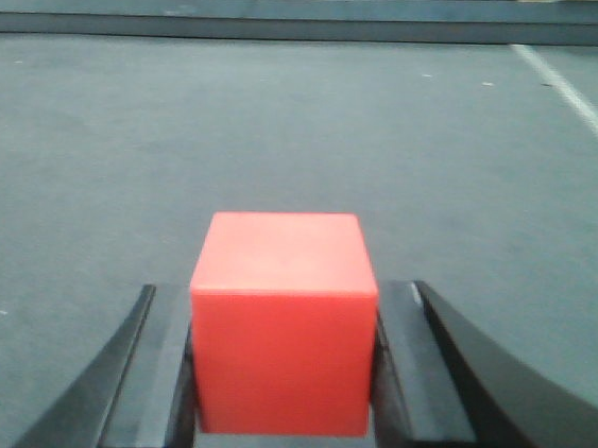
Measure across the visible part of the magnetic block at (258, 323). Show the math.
True size: about 3.5 cm
Edge pixels: (192, 323), (375, 325)
Apparent size = sqrt((375 - 192)^2 + (325 - 323)^2) = 183 px
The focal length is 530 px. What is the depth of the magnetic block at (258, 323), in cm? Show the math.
Distance = focal length * true size / apparent size = 530 * 3.5 / 183 = 10.1 cm
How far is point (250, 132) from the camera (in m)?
0.688
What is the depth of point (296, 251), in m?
0.112
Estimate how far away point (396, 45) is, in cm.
98.6
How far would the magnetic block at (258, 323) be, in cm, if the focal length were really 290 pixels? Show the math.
Distance = focal length * true size / apparent size = 290 * 3.5 / 183 = 5.5 cm
